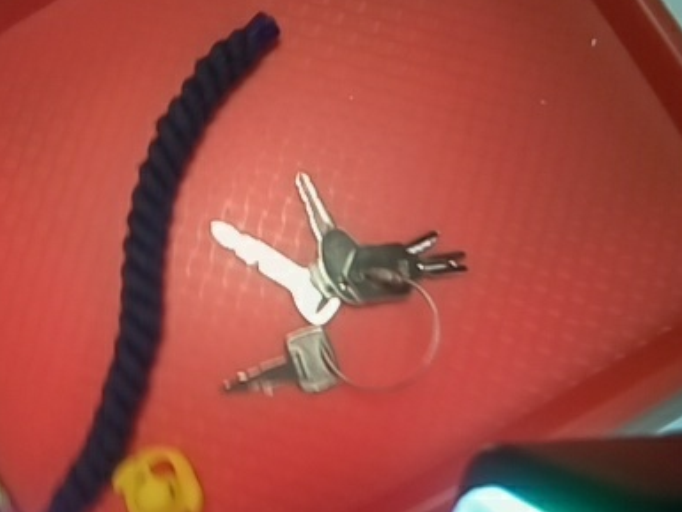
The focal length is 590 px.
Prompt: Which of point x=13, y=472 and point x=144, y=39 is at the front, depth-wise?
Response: point x=13, y=472

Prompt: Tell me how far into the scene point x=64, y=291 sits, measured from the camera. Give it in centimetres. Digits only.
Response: 24

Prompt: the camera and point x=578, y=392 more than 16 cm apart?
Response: Yes

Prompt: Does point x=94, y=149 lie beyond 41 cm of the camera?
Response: No

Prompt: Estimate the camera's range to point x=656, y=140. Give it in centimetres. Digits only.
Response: 27

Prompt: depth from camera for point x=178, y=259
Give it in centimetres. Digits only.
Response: 25

